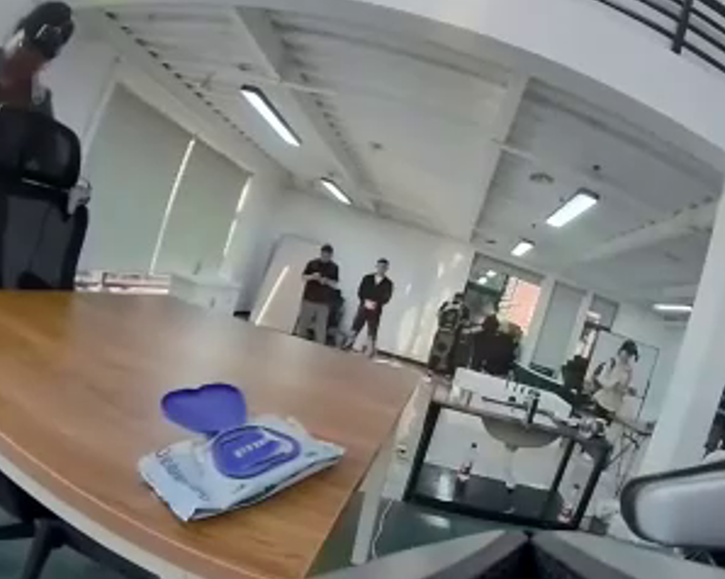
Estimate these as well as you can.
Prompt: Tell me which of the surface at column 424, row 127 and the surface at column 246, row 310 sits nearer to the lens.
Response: The surface at column 424, row 127.

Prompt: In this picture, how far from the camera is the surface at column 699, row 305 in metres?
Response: About 1.48 meters.

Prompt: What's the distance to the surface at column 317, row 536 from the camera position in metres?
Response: About 0.32 meters.

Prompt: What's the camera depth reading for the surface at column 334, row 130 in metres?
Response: About 4.41 meters.

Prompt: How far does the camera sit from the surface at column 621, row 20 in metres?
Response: About 1.67 meters.

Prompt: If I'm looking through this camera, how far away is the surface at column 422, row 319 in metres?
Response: About 4.76 meters.

